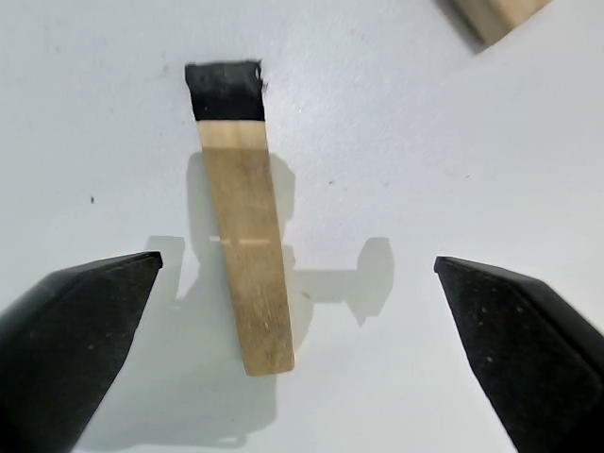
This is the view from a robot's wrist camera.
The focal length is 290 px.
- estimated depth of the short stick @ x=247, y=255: 0.121 m
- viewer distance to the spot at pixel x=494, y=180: 0.133 m
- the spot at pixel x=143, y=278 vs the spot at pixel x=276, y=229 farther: the spot at pixel x=276, y=229
